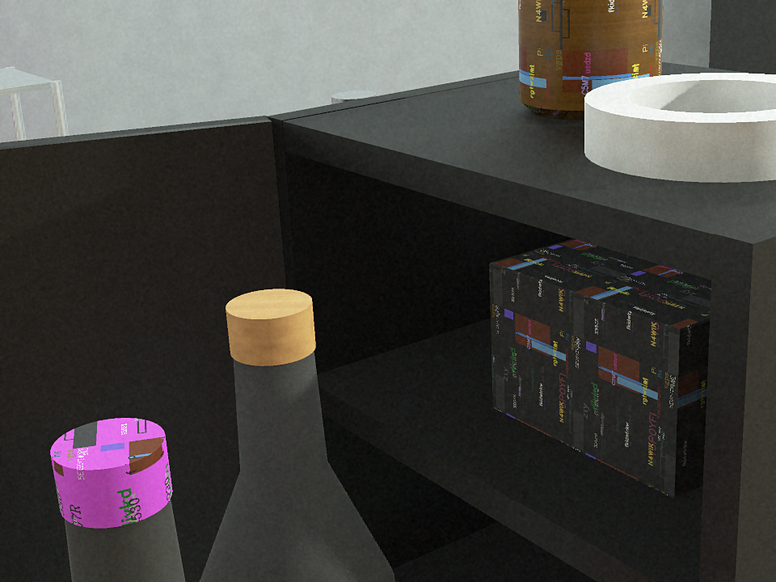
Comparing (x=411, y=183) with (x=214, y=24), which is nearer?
(x=411, y=183)

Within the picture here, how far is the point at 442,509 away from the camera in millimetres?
772

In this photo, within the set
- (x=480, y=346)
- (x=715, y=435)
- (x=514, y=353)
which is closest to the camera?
(x=715, y=435)

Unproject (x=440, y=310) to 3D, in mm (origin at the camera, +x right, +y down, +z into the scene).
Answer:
(33, 12, 729)

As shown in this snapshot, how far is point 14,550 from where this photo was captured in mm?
677

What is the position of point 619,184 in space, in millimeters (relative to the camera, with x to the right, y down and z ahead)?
(93, -43, 472)

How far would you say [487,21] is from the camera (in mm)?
2891

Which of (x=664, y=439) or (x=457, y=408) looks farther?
(x=457, y=408)

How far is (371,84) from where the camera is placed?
2993 millimetres

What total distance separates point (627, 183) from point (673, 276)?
10.7 centimetres

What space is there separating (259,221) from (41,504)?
0.205 metres

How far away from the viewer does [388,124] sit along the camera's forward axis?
0.608m

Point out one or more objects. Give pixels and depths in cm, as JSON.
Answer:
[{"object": "box", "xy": [605, 358], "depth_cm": 54.5}]

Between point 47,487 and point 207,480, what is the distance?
9.0 centimetres

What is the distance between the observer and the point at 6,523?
0.670 meters

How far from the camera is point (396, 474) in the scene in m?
0.741

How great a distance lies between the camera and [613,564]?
19.33 inches

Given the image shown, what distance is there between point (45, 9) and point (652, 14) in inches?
108.58
